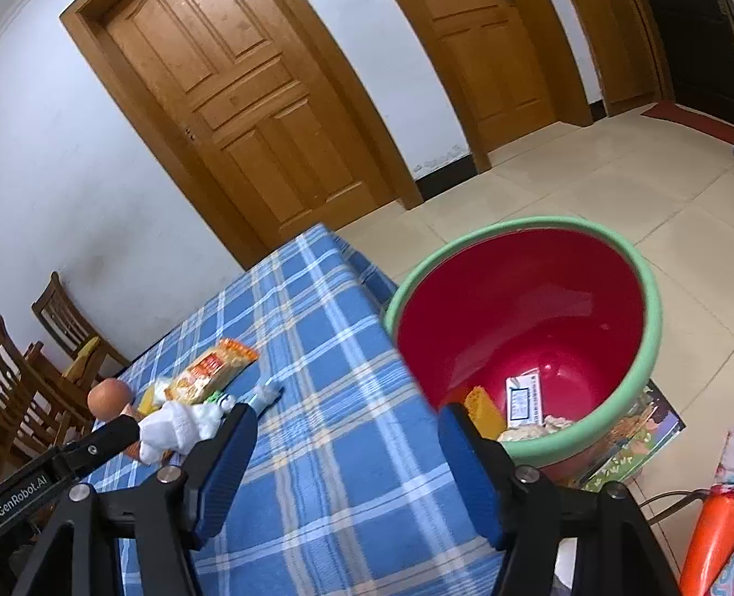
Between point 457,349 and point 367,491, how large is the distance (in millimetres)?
260

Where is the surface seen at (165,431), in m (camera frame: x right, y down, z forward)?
(-0.166, 0.108, 0.225)

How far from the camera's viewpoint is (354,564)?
5.52 inches

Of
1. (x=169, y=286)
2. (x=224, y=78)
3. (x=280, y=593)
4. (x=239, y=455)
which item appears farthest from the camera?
(x=169, y=286)

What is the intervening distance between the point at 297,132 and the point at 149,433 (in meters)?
1.665

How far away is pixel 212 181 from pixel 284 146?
0.413 m

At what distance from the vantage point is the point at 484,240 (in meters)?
0.342

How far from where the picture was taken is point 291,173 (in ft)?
5.490

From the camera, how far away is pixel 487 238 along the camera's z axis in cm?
34.1

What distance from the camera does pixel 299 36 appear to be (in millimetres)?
1270

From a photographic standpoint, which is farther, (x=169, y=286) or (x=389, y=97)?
(x=169, y=286)

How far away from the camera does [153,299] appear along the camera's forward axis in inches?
62.90

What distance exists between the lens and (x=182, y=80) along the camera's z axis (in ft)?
4.120

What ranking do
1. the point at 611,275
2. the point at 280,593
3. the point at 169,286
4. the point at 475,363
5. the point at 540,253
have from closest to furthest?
the point at 280,593
the point at 611,275
the point at 540,253
the point at 475,363
the point at 169,286

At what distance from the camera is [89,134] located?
3.435ft

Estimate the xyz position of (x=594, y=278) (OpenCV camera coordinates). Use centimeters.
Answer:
(23.1, -2.4, 28.4)

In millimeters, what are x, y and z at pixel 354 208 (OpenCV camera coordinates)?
(-66, -502, 1835)

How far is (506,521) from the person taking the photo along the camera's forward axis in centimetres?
6.1

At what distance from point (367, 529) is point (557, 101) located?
2.415 m

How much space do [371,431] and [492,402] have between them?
269 mm

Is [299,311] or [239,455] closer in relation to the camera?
[239,455]

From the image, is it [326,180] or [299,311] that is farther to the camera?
[326,180]

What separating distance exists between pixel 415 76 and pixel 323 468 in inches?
64.28
